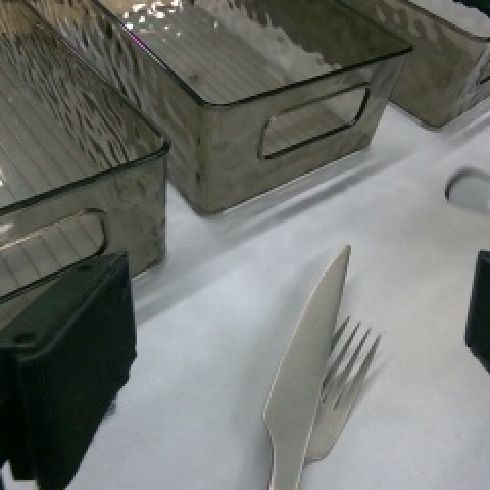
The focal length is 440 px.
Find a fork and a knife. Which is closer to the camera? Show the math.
Fork: pixel (341, 388), depth ≈ 20.6 cm
Knife: pixel (292, 401), depth ≈ 18.2 cm
Depths: 18.2 < 20.6
Answer: knife
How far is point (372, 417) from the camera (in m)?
0.200
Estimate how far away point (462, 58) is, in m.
0.311
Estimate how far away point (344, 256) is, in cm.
22.4
